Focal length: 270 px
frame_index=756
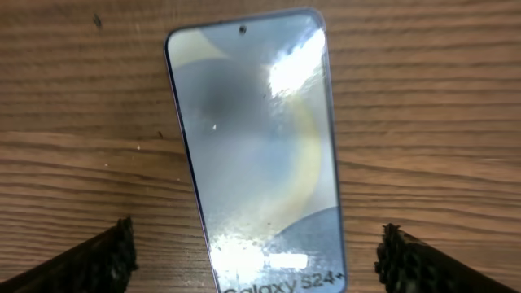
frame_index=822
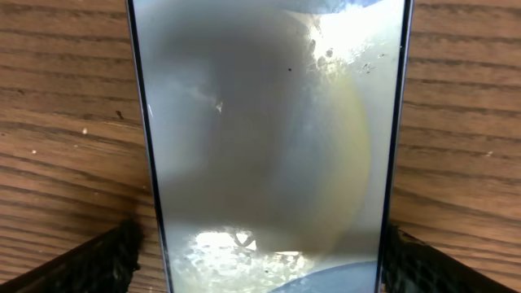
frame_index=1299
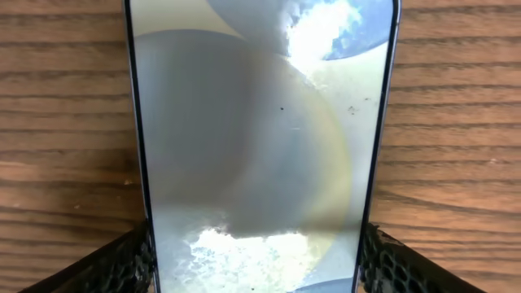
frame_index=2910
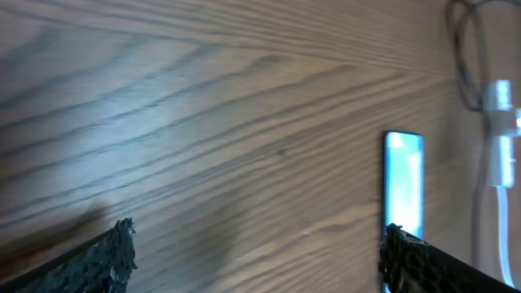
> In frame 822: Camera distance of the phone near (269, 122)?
Approx. 84 mm.
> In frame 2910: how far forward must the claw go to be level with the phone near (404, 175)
Approx. 155 mm.
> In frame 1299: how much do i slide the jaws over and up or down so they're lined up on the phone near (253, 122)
Left 1 mm / up 42 mm.
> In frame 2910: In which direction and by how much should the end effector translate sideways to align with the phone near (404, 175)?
Right 145 mm.
